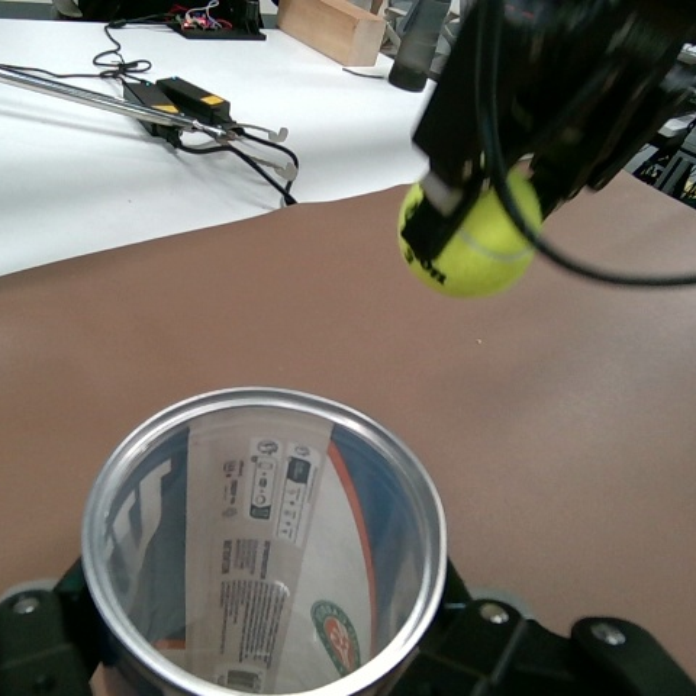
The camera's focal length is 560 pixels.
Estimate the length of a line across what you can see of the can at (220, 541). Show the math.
True size ≈ 8.3 cm
Edge pixels: (83, 541), (445, 541)
Size in pixels = 445 − 83 = 362 px
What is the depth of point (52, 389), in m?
0.383
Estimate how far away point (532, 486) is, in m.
0.419
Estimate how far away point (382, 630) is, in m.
0.150
